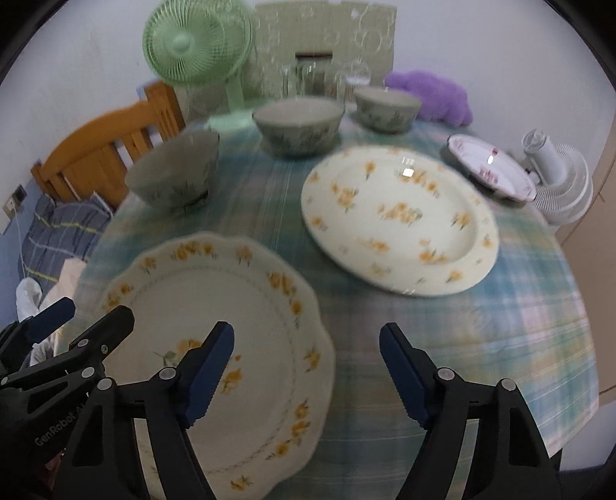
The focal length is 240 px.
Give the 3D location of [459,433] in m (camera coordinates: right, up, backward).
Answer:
(0.043, -0.048, -0.043)

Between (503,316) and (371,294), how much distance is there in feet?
0.46

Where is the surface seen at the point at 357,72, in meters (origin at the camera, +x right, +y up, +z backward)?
(0.122, 0.455, -0.420)

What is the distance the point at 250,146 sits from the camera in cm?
34.9

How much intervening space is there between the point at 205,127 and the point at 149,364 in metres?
0.47

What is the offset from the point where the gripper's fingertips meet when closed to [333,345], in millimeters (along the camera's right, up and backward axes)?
(20, -25, -40)

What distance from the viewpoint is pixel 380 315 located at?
0.589ft

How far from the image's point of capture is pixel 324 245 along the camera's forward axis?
18.2 centimetres

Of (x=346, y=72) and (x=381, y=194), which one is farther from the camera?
(x=346, y=72)

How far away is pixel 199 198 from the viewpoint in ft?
0.84

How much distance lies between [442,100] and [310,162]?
0.38 m

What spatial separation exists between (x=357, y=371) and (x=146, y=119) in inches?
29.49

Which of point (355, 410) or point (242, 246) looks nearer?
point (355, 410)

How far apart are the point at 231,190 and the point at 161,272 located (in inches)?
5.55

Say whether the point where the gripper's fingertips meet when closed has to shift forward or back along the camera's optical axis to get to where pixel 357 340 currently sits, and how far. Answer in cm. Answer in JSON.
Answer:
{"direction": "forward", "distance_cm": 4.0}

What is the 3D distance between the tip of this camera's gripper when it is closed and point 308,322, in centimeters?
2.0

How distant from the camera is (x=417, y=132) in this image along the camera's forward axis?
1.221 feet

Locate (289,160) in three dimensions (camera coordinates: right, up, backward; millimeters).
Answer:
(-24, 144, -311)

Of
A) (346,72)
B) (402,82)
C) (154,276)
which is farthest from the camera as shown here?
(346,72)

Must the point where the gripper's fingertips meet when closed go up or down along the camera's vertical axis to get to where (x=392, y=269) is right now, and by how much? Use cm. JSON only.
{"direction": "up", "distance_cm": 3.2}

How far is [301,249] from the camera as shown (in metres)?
0.22

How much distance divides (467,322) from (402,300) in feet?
0.22

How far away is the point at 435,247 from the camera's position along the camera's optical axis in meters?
0.20

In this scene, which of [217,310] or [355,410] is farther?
[217,310]

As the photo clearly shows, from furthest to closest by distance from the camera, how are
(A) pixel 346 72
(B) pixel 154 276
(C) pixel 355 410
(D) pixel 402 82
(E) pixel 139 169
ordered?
(A) pixel 346 72, (D) pixel 402 82, (E) pixel 139 169, (B) pixel 154 276, (C) pixel 355 410

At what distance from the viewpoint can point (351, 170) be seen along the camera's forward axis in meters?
0.25

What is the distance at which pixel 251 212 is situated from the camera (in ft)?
0.83
